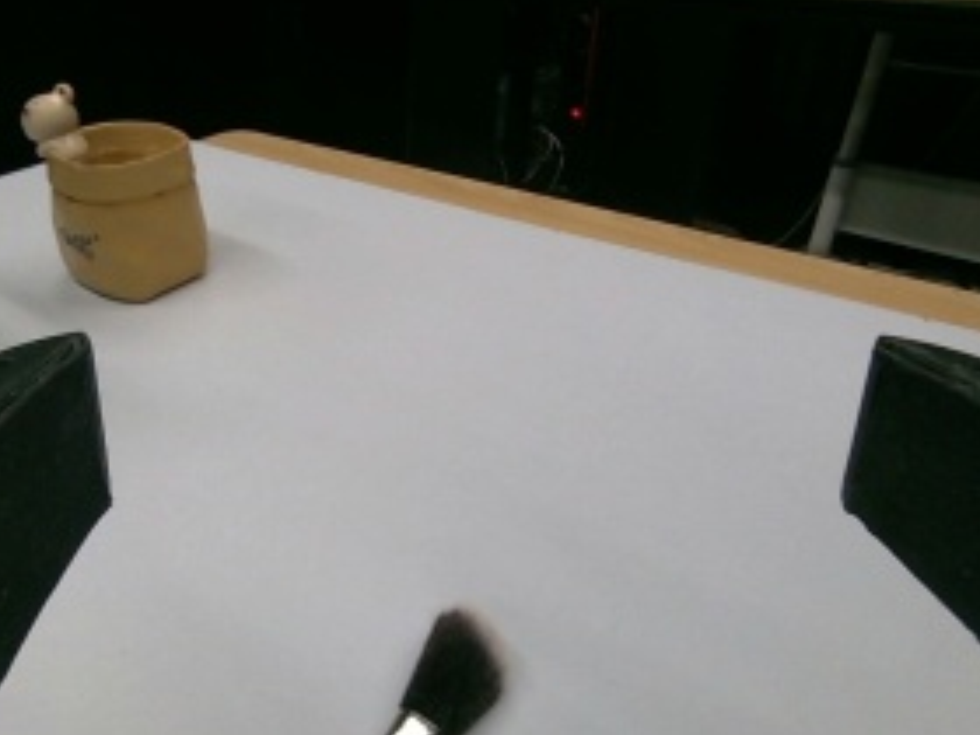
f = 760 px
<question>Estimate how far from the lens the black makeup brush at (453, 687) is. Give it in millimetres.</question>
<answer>194</answer>
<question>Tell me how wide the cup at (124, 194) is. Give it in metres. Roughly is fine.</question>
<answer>0.08</answer>
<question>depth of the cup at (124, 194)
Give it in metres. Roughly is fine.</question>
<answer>0.37</answer>
